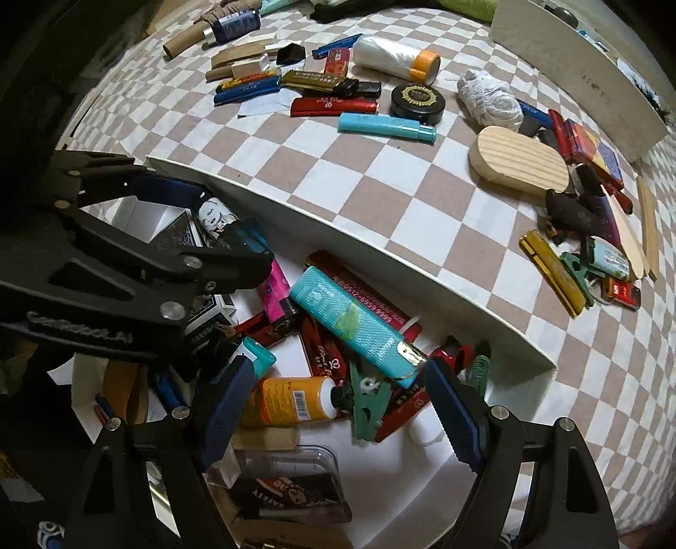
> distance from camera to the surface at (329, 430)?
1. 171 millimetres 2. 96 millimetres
1.
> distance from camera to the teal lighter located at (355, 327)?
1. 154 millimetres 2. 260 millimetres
1.
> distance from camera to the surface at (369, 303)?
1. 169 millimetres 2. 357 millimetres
1.
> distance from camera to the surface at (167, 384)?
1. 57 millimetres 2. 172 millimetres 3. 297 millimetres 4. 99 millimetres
2.
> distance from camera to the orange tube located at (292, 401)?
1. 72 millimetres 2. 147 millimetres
2.
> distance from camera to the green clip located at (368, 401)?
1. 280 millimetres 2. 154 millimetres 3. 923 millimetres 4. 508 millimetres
2.
